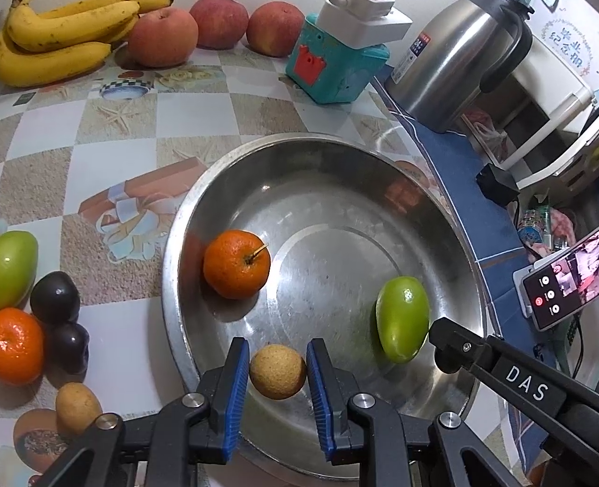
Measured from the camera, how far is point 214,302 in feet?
0.50

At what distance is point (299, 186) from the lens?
0.697ft

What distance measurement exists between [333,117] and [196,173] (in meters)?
0.17

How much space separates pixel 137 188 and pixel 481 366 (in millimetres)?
245

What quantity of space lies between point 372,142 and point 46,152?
1.006 ft

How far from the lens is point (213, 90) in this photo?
0.24 m

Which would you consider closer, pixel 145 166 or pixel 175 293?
pixel 175 293

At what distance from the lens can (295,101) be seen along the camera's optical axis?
0.903ft

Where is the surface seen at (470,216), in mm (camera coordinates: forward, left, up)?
(316, -215, 38)

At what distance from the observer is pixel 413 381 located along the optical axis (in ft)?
0.60

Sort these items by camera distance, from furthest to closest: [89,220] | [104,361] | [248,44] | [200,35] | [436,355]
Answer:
[248,44], [200,35], [436,355], [89,220], [104,361]

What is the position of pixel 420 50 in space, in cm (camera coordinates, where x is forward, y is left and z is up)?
(31.9, -17.7, 27.9)

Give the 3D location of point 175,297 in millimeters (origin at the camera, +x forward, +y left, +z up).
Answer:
(118, 55, -24)

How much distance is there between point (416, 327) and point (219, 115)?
222 millimetres

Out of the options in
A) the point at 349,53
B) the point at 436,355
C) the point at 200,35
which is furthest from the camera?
the point at 200,35

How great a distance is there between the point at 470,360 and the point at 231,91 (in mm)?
291

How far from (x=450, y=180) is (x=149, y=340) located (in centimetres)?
36.7

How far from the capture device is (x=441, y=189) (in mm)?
312

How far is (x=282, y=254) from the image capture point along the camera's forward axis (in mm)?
187

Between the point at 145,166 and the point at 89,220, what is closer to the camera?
the point at 89,220

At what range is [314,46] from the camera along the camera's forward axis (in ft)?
0.80

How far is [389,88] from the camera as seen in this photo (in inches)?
15.27

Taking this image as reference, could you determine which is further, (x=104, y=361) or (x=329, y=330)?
(x=329, y=330)
